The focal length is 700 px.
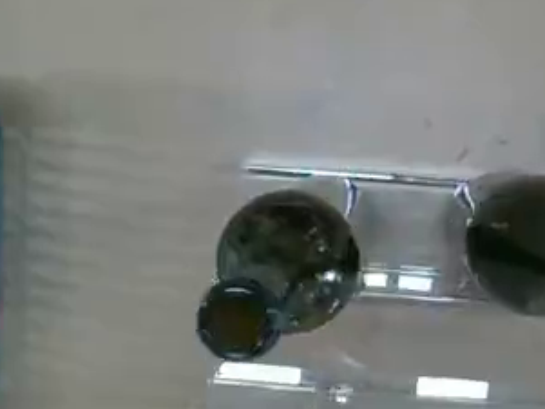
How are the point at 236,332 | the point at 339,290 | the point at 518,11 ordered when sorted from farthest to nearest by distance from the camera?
the point at 518,11
the point at 339,290
the point at 236,332

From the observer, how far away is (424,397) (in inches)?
22.28

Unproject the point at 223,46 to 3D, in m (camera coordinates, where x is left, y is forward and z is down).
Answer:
(0.038, 0.582, -0.128)

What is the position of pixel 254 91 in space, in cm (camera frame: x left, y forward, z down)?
(1.3, 57.9, -9.2)

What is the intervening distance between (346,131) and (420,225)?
0.320 feet

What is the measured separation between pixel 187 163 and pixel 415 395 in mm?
268

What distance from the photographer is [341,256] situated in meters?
0.333

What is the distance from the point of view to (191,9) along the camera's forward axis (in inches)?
23.02

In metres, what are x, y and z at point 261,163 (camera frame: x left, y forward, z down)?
(0.008, 0.580, -0.033)

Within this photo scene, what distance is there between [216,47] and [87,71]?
0.108 meters

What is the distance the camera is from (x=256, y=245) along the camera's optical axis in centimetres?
32.8

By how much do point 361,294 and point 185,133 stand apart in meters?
0.195

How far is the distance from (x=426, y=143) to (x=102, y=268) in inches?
11.31

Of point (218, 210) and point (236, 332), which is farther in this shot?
point (218, 210)

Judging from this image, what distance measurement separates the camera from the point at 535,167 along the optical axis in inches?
21.49

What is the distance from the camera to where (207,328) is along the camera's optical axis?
234mm

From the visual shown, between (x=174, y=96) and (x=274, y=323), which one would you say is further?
(x=174, y=96)

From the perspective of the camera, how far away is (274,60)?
22.67 inches

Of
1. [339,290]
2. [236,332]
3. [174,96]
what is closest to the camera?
[236,332]

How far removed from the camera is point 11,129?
0.611 m

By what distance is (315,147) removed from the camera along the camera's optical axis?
57.3cm

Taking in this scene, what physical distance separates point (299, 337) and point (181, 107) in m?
0.212

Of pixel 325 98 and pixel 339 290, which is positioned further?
pixel 325 98
